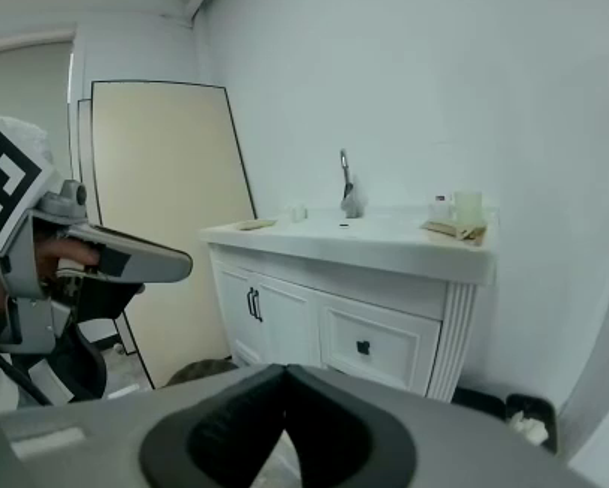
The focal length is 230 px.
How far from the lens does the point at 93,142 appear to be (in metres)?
0.794

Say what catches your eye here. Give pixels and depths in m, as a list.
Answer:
- doors [246,304]: 0.794 m

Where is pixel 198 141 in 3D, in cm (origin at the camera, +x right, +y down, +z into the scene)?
(-61.9, -61.4, 119.3)

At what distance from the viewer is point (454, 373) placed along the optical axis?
331 mm

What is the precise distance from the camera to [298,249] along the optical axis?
46.9 cm

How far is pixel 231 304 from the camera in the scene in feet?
2.943

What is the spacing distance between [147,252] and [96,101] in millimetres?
1387

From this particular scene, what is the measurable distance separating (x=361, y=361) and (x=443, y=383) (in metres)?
0.184

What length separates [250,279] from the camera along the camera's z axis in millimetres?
727

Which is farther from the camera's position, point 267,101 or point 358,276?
point 267,101

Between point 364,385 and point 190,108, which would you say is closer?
point 364,385

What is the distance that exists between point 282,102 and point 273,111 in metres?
0.078

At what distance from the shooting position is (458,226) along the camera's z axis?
44.8cm

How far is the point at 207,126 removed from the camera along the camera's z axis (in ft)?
4.072

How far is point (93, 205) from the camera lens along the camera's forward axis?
948 millimetres

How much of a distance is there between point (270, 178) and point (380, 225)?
0.772m

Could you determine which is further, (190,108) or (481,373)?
(190,108)

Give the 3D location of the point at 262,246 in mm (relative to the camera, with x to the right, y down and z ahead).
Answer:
(-108, 6, 573)
